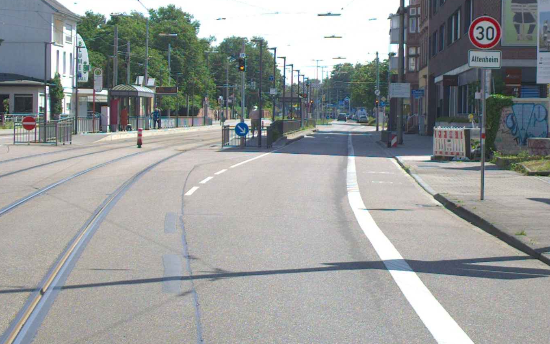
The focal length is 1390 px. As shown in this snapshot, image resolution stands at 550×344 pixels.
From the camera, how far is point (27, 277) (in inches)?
497

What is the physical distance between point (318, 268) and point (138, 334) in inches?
185

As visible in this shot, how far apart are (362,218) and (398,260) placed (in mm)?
6137

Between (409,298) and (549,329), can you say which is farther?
(409,298)

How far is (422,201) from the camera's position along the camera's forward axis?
26359 millimetres

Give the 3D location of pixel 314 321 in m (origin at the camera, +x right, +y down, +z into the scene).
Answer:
(0.29, 1.10, 10.36)

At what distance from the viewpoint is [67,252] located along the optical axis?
49.0 ft

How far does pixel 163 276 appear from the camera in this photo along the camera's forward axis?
42.5 ft

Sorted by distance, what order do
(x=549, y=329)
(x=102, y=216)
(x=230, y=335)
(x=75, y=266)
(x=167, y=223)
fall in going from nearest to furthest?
(x=230, y=335)
(x=549, y=329)
(x=75, y=266)
(x=167, y=223)
(x=102, y=216)

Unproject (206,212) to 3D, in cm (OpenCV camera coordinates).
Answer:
(-106, 62, 2139)

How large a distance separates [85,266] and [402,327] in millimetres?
4306

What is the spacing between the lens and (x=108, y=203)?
74.6ft

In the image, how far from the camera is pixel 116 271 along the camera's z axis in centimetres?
1332

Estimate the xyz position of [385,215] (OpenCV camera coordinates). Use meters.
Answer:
(1.76, 0.68, 22.17)

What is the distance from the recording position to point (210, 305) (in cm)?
1117

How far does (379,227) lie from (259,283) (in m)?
7.28

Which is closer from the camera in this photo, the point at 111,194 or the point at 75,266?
the point at 75,266

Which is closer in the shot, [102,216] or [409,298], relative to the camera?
[409,298]

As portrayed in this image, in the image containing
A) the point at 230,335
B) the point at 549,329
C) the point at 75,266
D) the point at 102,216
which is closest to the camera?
the point at 230,335

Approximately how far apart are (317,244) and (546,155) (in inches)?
1029

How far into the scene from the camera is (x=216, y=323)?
10.1 meters

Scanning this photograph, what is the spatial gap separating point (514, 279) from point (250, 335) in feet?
15.3

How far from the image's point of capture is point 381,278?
13.3 m
